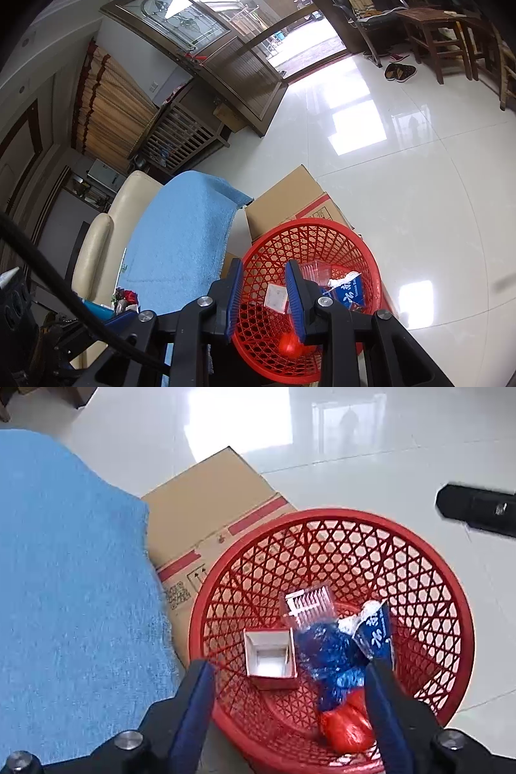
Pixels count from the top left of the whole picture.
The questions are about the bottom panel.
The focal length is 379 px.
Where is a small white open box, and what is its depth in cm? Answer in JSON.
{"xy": [269, 660], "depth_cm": 34.5}
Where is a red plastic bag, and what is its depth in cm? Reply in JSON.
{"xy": [346, 725], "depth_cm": 30.0}
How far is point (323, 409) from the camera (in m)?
1.263
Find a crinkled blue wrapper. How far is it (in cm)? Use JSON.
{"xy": [328, 651], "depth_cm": 35.0}
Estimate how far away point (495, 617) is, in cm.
84.8
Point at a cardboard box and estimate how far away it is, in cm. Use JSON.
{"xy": [207, 506], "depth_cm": 52.8}
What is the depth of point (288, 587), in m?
0.406
